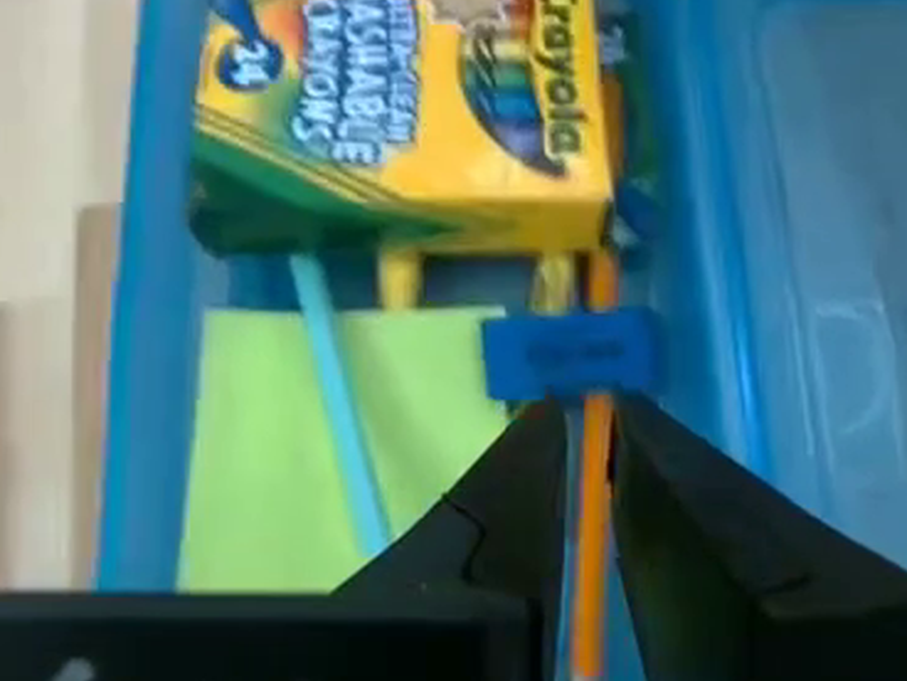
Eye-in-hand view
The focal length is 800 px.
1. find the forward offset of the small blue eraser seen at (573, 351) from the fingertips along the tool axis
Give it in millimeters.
80
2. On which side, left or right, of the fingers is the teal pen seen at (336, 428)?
left
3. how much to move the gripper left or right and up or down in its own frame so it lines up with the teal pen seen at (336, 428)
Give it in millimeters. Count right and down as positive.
-53, 40
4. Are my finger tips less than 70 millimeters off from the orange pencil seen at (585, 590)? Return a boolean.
false
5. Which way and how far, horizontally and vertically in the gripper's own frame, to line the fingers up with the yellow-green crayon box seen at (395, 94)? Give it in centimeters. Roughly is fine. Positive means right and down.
-4, -3
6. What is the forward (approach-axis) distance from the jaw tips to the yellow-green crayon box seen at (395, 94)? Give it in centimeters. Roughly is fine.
9
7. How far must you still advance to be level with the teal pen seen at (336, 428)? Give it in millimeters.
70
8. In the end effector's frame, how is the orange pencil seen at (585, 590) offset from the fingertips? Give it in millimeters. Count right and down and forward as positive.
6, 75, 55
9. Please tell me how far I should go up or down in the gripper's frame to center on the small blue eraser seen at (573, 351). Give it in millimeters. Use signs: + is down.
25
